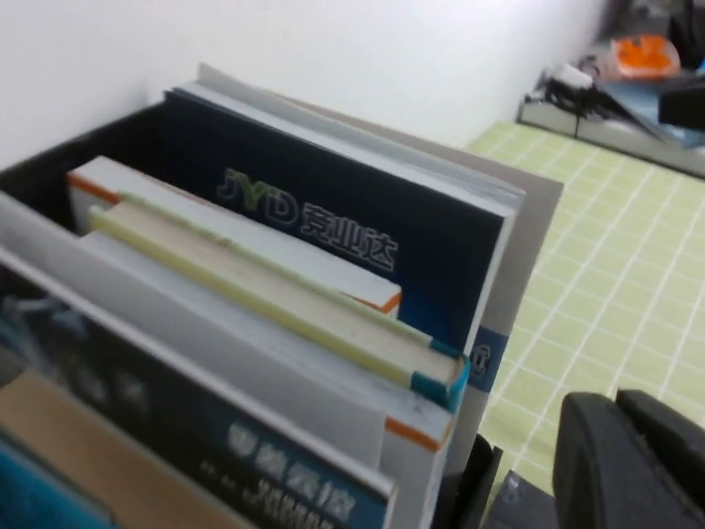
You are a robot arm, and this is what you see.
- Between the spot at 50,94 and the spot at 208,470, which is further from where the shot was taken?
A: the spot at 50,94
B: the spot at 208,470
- A
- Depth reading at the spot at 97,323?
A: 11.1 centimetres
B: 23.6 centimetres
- B
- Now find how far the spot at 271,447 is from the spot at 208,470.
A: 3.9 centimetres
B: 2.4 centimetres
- A
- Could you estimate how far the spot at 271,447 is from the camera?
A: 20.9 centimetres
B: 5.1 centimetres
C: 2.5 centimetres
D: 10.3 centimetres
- A
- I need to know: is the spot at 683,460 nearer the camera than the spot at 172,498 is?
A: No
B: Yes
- B
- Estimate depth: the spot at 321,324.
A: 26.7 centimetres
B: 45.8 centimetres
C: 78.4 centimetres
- A
